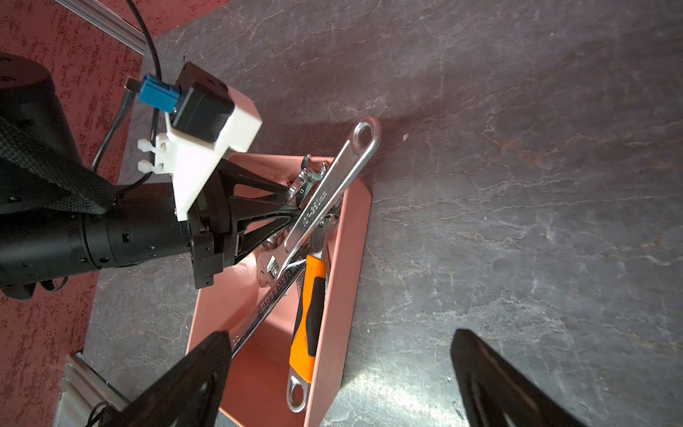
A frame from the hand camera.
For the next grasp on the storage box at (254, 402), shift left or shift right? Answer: left
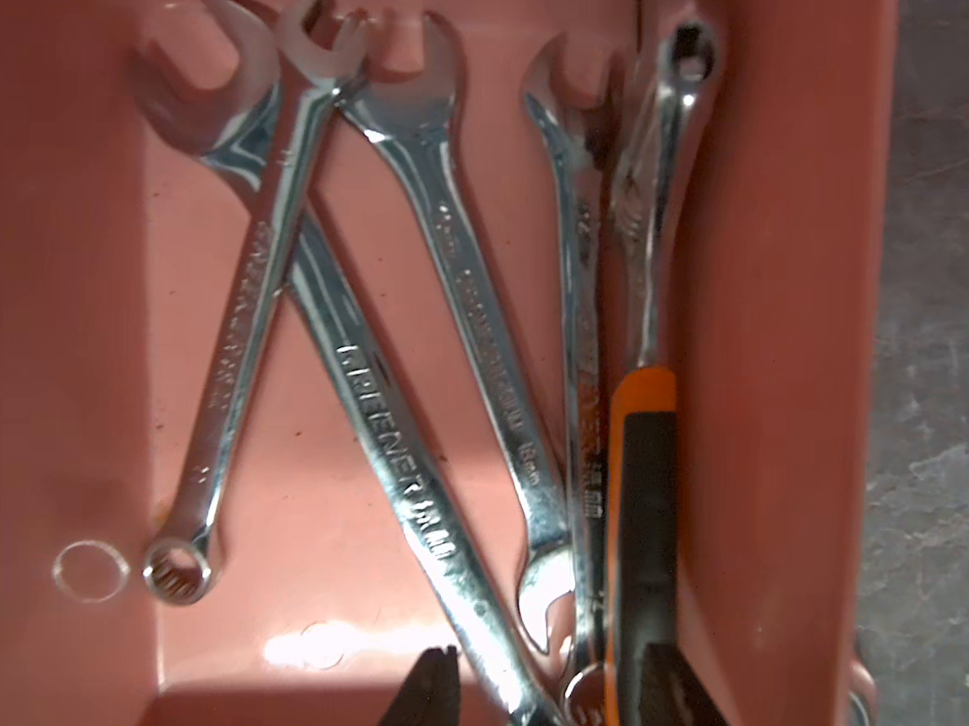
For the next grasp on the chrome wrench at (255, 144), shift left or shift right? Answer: left
